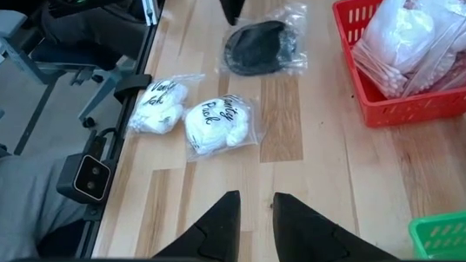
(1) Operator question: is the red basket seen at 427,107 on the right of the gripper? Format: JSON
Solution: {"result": true}
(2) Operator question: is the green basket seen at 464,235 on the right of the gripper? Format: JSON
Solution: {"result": true}
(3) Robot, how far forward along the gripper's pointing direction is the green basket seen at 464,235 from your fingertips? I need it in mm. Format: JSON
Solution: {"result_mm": 71}
